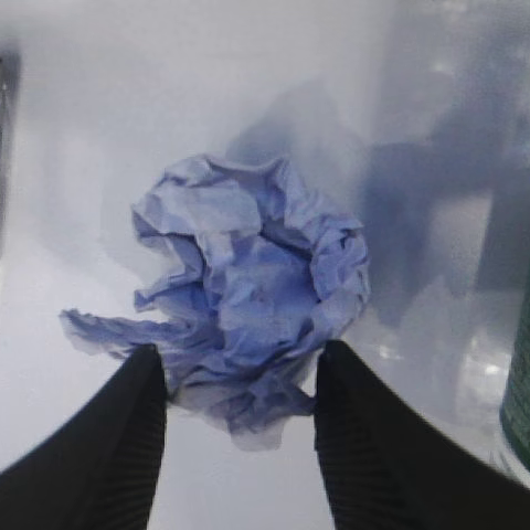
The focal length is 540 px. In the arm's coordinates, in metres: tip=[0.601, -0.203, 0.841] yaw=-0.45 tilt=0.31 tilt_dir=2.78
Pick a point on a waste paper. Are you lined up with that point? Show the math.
Waste paper: pixel (256, 298)
Spot straight below the gripper: (236, 357)
Error right in the picture ≈ 0.003 m
Error up in the picture ≈ 0.014 m
Picture right, in the arm's axes = (cos(yaw), sin(yaw)) = (cos(-0.45), sin(-0.45)) = (0.900, -0.435)
Picture up, in the arm's axes = (-sin(yaw), cos(yaw)) = (0.435, 0.900)
Move = error right × picture right + error up × picture up = 0.003 × (0.900, -0.435) + 0.014 × (0.435, 0.900) = (0.009, 0.011) m
Goal = tip + move = (0.601, -0.203) + (0.009, 0.011) = (0.610, -0.192) m
Distance to move = √(0.009² + 0.011²) = 0.014 m
Lined up (within 0.02 m)? 0.014 < 0.02, so yes
